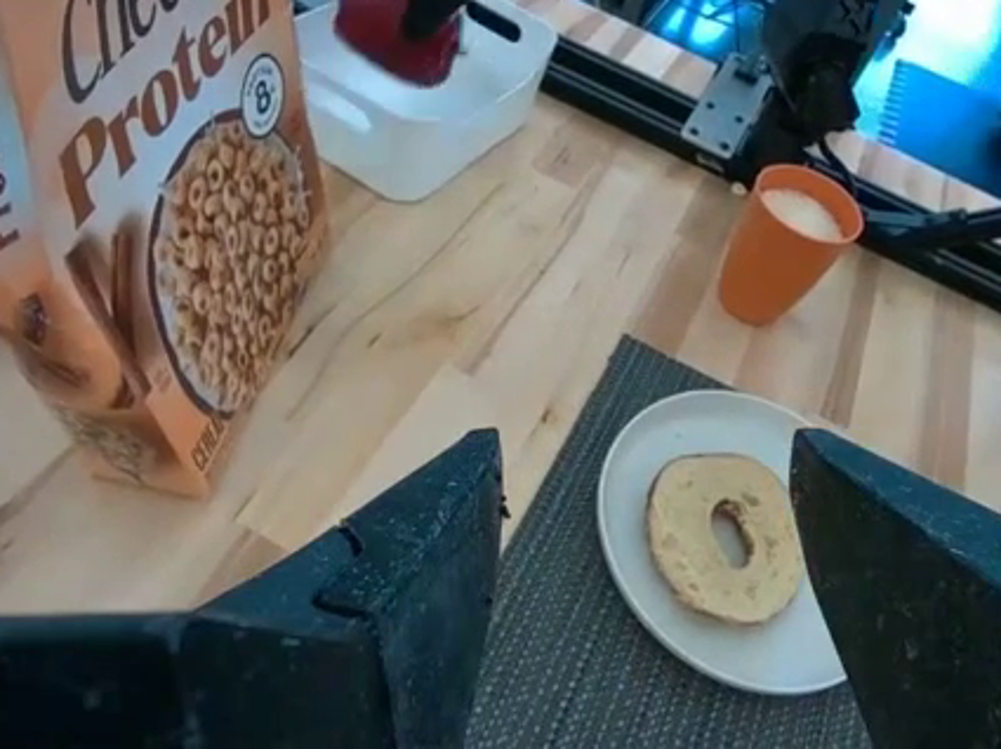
How long is the orange cup physically?

11.8 centimeters

Does the width of the orange cup exceed 10 centimeters?

Nope

Which one is closer up, the orange cup or the tan bagel?

The tan bagel

what is distance between the orange cup at pixel column 778, row 257 and the white container at pixel column 401, row 133

26.9 centimeters

